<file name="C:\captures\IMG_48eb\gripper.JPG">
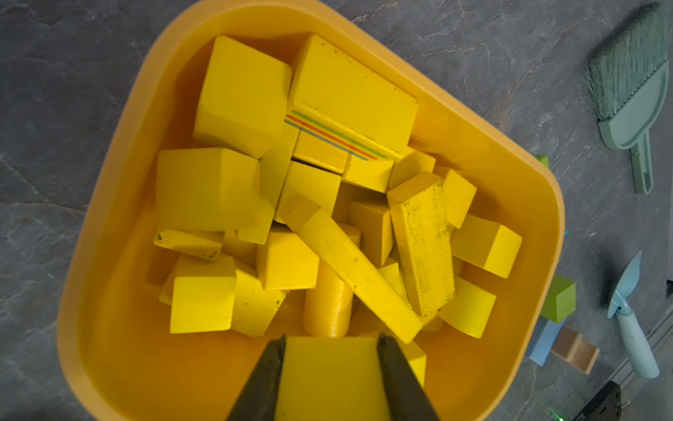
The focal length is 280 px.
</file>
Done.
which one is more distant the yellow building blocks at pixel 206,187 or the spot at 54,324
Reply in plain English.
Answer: My answer is the spot at 54,324.
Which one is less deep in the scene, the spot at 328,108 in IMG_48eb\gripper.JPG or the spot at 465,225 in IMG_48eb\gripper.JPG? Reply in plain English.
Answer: The spot at 328,108 in IMG_48eb\gripper.JPG is closest.
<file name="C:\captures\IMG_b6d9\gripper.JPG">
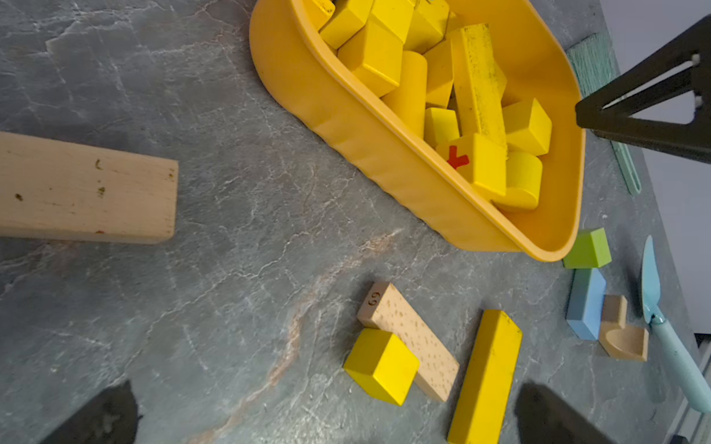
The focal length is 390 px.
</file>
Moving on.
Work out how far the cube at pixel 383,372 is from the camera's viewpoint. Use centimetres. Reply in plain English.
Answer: Roughly 20.9 cm.
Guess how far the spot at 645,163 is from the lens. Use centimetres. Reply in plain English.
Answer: The spot at 645,163 sits about 58.7 cm away.
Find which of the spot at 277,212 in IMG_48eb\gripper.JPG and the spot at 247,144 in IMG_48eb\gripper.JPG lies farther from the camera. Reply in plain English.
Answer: The spot at 277,212 in IMG_48eb\gripper.JPG is the farther one.
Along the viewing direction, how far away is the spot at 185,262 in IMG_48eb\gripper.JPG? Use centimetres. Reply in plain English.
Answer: About 12.9 cm.
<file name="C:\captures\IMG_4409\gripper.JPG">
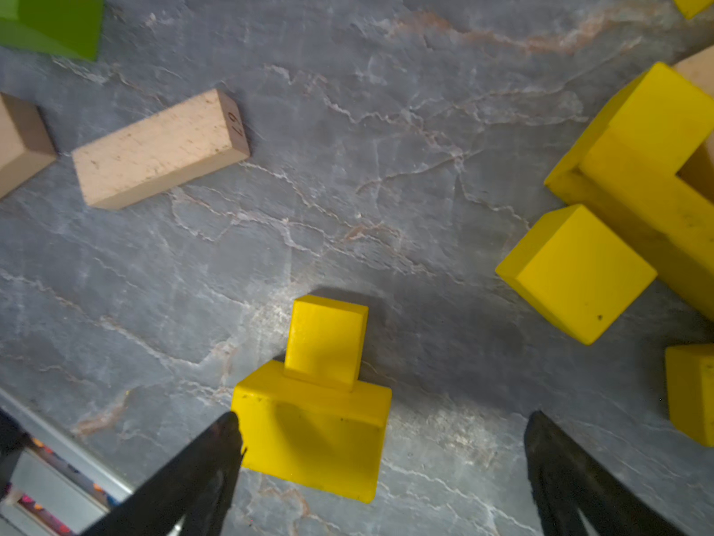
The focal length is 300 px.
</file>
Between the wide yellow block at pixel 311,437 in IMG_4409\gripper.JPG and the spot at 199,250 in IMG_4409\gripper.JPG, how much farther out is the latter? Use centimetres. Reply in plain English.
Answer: Looks like 3.6 cm.
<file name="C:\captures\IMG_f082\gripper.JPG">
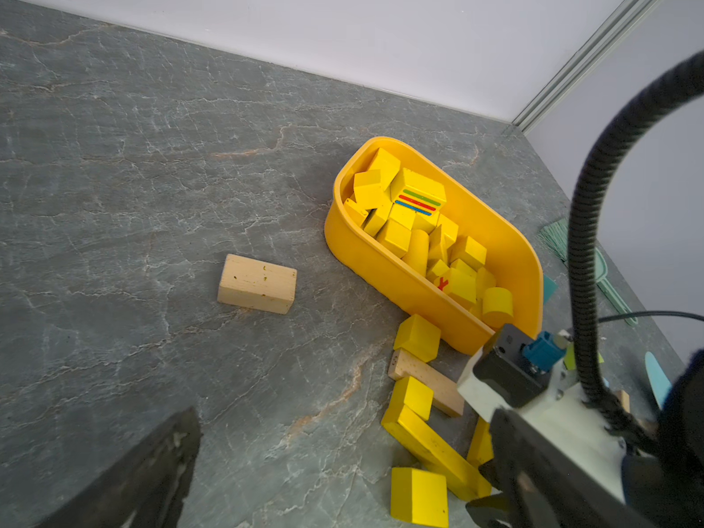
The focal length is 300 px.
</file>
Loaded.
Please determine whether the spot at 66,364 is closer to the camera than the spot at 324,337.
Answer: yes
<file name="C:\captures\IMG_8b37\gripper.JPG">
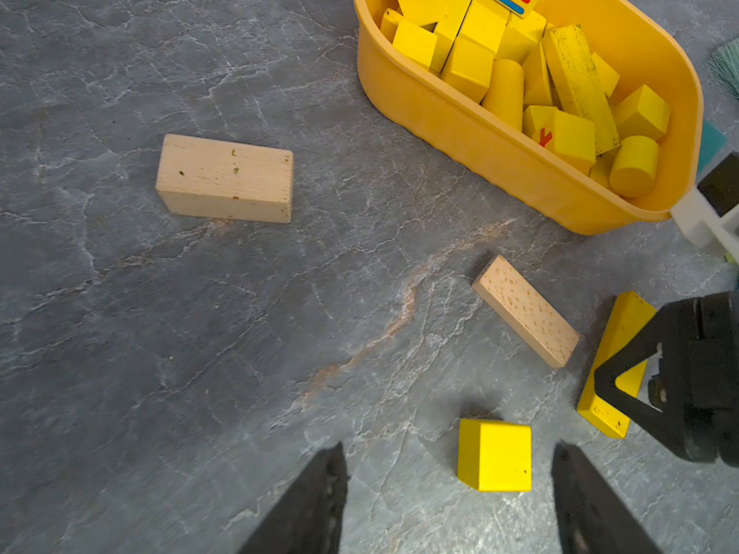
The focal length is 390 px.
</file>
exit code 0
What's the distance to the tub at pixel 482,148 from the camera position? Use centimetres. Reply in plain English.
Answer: 22.9 cm.
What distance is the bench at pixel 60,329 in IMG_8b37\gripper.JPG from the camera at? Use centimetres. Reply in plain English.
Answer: I'd estimate 21.3 cm.
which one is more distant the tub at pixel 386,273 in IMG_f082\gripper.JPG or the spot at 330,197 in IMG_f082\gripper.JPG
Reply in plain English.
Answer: My answer is the spot at 330,197 in IMG_f082\gripper.JPG.
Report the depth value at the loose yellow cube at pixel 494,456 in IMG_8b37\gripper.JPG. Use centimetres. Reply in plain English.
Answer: I'd say 19.8 cm.
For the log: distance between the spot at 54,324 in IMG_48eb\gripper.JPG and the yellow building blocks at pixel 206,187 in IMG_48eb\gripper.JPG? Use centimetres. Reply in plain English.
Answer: ~11.6 cm
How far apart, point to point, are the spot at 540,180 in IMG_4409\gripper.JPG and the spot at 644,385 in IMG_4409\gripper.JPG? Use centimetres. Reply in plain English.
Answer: approx 8.6 cm
